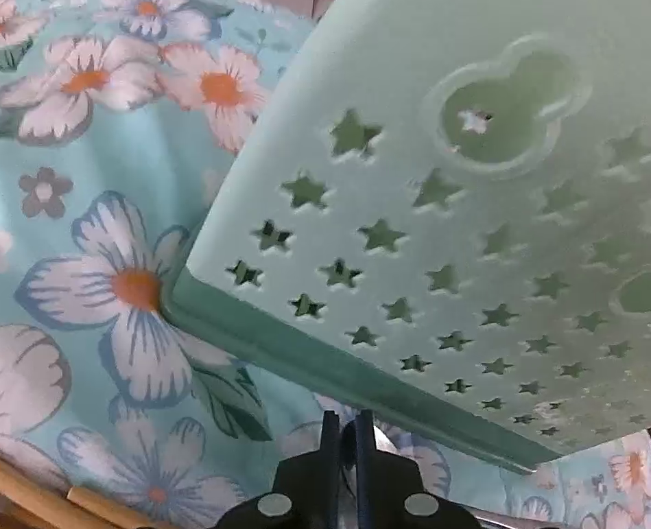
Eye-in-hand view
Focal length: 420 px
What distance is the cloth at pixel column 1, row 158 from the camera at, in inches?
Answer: 4.1
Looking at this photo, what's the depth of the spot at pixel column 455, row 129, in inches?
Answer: 2.6
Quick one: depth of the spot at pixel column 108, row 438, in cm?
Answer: 8.8
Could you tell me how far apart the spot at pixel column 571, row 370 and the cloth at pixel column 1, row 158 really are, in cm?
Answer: 18.7
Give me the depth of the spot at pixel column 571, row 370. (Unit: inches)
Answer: 4.1
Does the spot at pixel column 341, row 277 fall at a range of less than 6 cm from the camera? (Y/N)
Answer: N
